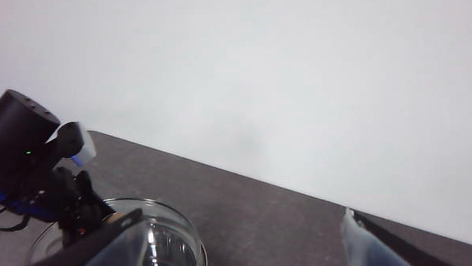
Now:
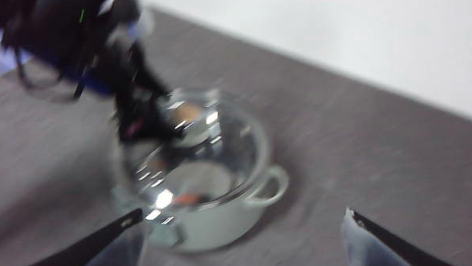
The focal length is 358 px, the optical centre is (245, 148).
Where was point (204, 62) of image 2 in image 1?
[144, 181]
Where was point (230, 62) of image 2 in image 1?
[169, 180]
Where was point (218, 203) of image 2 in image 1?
out of view
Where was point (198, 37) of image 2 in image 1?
[139, 158]
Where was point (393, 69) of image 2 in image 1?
[316, 182]
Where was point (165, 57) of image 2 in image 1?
[105, 178]
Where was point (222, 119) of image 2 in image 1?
[161, 238]
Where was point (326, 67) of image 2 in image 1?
[259, 181]
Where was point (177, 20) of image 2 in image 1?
[118, 142]
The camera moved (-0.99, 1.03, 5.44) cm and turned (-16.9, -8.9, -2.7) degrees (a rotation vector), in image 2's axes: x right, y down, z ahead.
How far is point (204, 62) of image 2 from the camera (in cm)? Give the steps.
Match in image 1: (144, 181)
Lens distortion: small
Without the rotation = (144, 181) rotated by (16.9, 8.9, 2.7) degrees = (202, 71)
Disparity in y = 71 − 62 = 9 px, too small to triangulate
Estimated depth ≈ 89.2 cm
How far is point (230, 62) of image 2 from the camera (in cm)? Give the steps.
Match in image 1: (169, 180)
Lens distortion: small
Without the rotation = (169, 180) rotated by (16.9, 8.9, 2.7) degrees = (226, 71)
Disparity in y = 71 − 62 = 9 px, too small to triangulate
Estimated depth ≈ 89.5 cm
